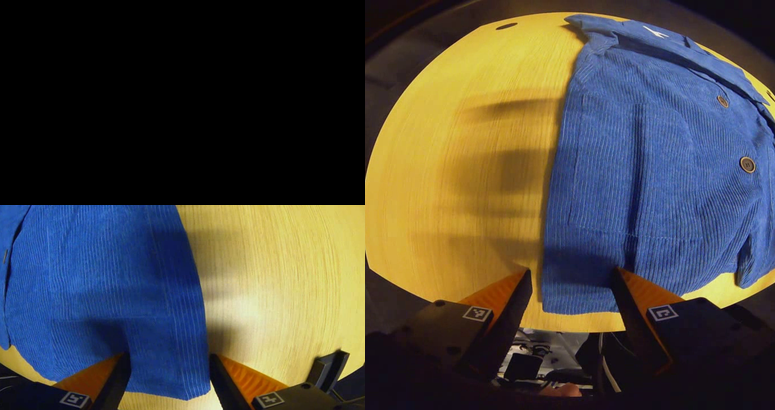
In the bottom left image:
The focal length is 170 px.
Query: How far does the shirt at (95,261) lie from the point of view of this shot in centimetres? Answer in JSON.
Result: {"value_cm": 12.6}
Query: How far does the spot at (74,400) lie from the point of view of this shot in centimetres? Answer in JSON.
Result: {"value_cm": 6.4}
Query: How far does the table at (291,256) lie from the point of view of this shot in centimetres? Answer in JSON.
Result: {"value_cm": 12.9}
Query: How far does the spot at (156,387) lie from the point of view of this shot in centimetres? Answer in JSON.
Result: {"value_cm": 14.2}
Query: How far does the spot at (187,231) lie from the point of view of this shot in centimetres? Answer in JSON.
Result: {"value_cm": 13.0}
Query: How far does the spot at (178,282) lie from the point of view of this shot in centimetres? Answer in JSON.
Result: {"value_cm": 12.8}
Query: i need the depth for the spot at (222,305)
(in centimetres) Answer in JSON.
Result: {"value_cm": 13.6}
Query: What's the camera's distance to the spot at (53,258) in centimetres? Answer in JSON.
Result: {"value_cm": 12.8}
